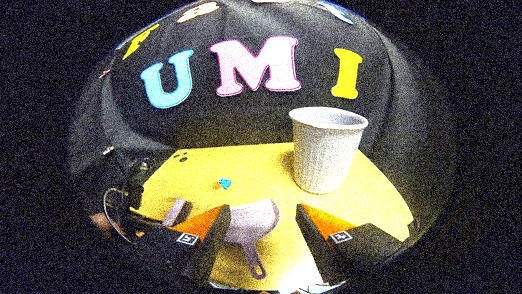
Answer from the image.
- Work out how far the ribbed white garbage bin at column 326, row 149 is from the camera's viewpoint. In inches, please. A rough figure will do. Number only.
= 11
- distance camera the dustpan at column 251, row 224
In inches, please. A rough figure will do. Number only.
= 11
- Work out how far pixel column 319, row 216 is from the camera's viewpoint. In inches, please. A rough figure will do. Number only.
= 4
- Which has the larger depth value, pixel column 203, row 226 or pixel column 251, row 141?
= pixel column 251, row 141
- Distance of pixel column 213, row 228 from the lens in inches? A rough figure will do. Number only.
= 3
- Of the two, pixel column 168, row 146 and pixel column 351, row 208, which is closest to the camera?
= pixel column 351, row 208
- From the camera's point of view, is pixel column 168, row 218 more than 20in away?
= Nope.
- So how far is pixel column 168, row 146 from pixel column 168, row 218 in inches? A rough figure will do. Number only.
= 25
